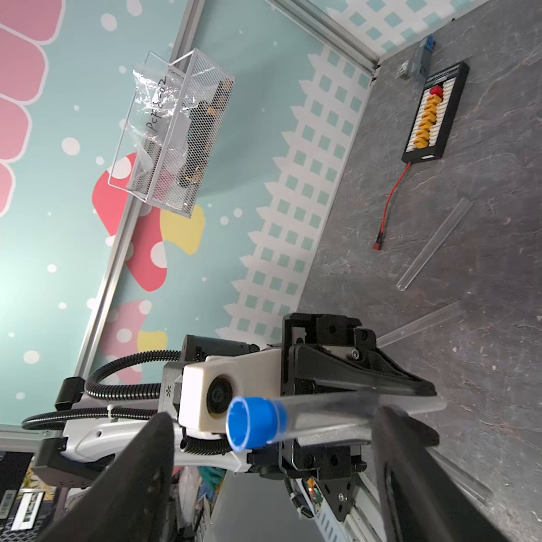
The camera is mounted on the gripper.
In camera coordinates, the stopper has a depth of 4 in.
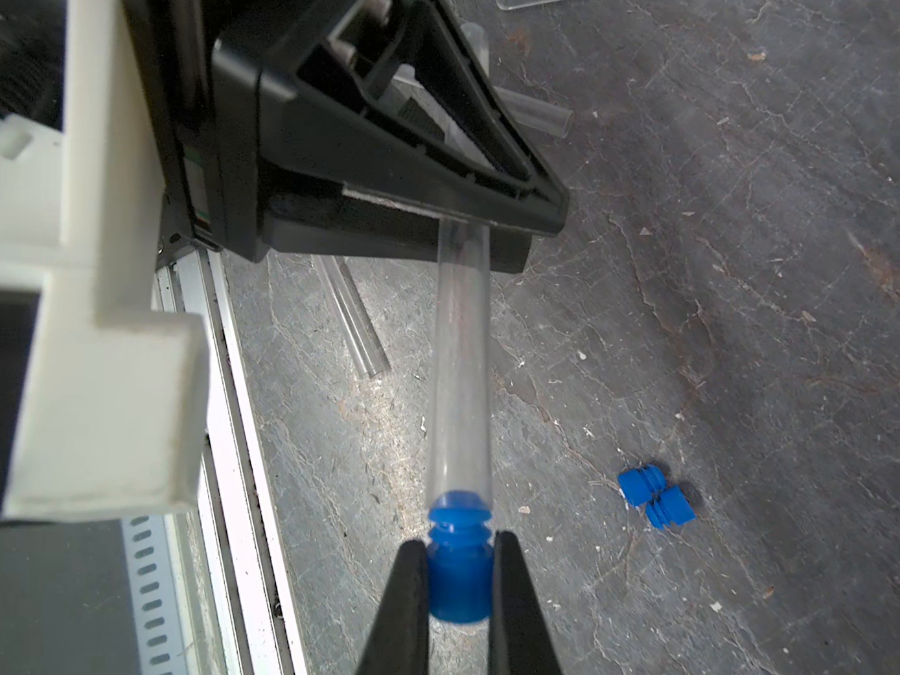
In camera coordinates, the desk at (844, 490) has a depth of 8 in.
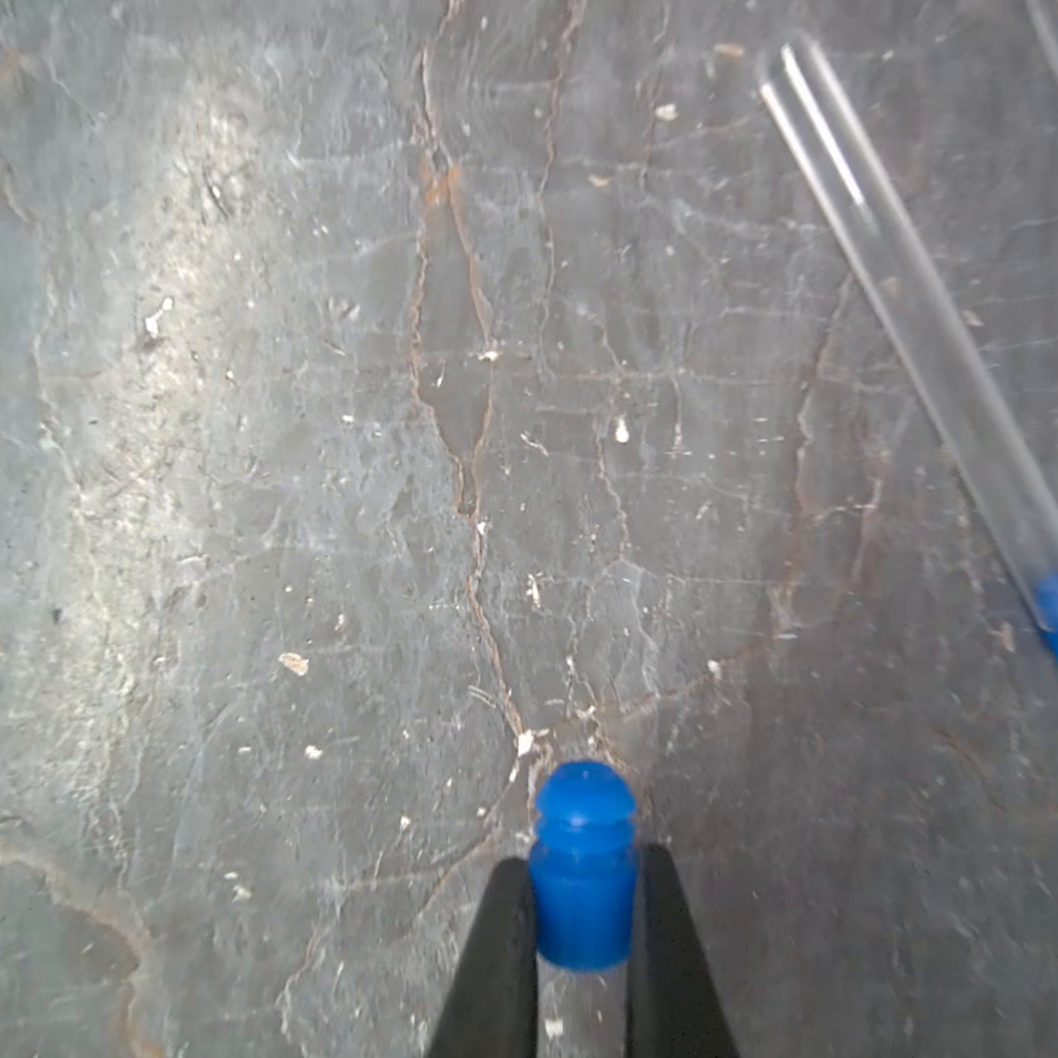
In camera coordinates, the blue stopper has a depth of 4 in.
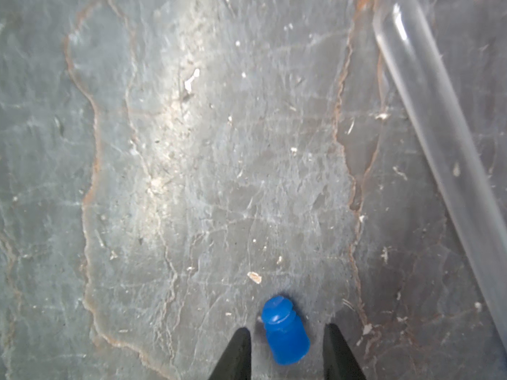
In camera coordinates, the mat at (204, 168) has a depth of 4 in.
